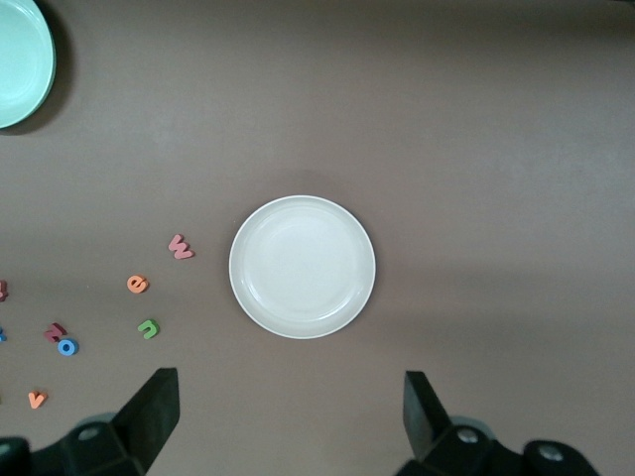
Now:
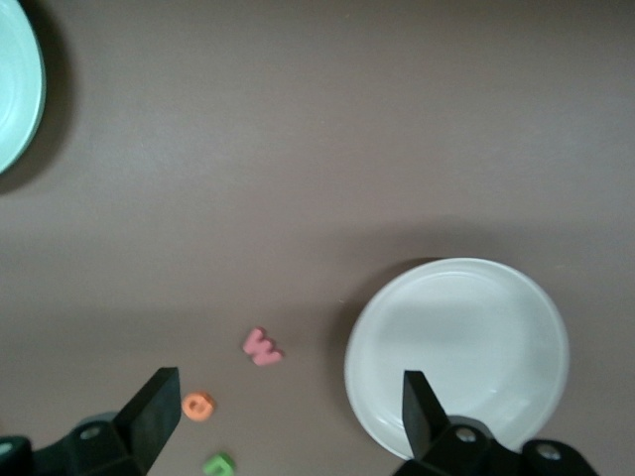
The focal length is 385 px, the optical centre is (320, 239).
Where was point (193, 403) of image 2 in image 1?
[134, 281]
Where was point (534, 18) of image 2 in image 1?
[367, 44]
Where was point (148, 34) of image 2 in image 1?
[121, 39]
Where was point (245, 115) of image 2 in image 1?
[179, 94]
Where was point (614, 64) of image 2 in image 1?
[419, 78]
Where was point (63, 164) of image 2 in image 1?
[63, 117]
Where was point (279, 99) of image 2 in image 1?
[200, 86]
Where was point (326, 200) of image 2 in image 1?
[227, 153]
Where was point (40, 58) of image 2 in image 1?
[53, 49]
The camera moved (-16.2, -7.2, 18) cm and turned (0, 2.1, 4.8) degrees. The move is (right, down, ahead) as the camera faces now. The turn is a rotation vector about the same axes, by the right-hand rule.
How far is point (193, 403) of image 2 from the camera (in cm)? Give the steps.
Same point in image 1: (134, 281)
Lens distortion: small
Without the rotation = (134, 281) rotated by (0, -2.1, -4.8) degrees = (121, 298)
Shift in y = 298 - 403 = -105 px
Pixels from centre = 298 - 239 = 59 px
Depth = (focal length * move down - pixels from centre * move ahead) / shift = (385 * (-7.2) - 59 * 18) / (-105) = (-2772 - 1062) / (-105) = -3834 / (-105) = 36.5 cm
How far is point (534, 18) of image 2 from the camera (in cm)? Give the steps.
Same point in image 1: (367, 44)
Lens distortion: small
Without the rotation = (367, 44) rotated by (0, -2.1, -4.8) degrees = (336, 42)
Shift in x = 336 - 534 = -198 px
Pixels from centre = 336 - 320 = 16 px
Depth = (focal length * move right - pixels from centre * move ahead) / shift = (385 * (-16.2) - 16 * 18) / (-198) = (-6237 - 288) / (-198) = -6525 / (-198) = 33.0 cm
